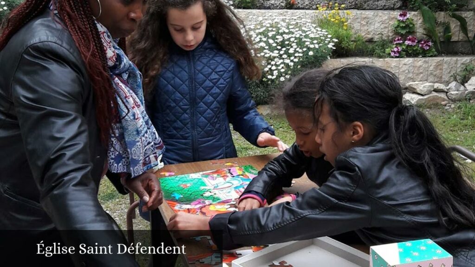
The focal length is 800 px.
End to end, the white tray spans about 0.3 meters.
